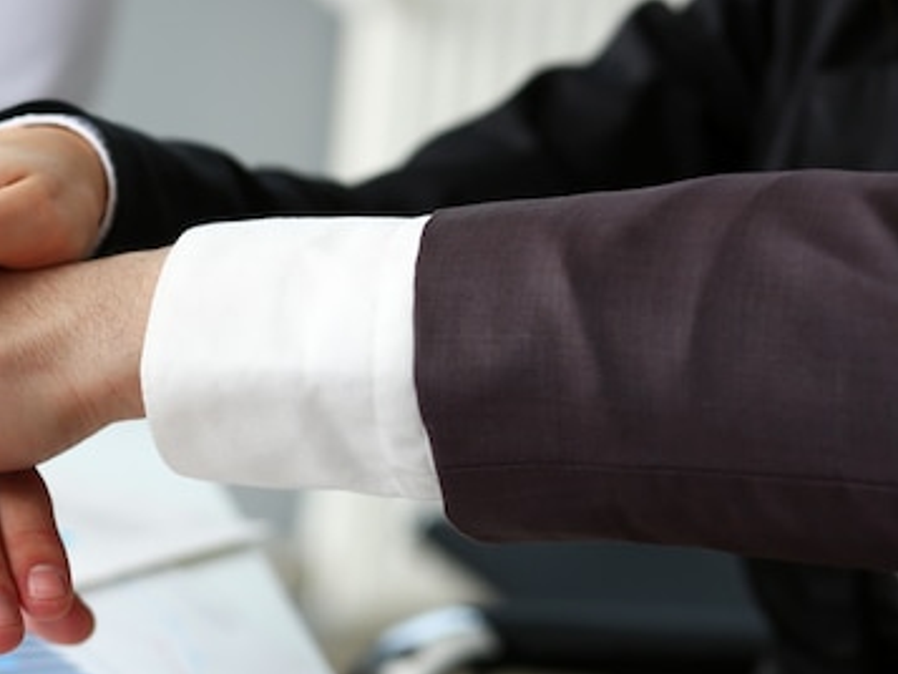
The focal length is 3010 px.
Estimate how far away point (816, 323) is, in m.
1.074
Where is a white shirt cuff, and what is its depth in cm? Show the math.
Pixel: (290, 355)
Endpoints: (172, 252), (438, 491)
Size in pixels = sqrt((438 - 172)^2 + (491 - 252)^2) = 358 px
Actual size: about 13.7 cm
Depth = focal length * actual size / size in pixels = 3010 * 13.7 / 358 = 115.2 cm
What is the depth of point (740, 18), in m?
1.642
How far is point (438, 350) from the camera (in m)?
1.113
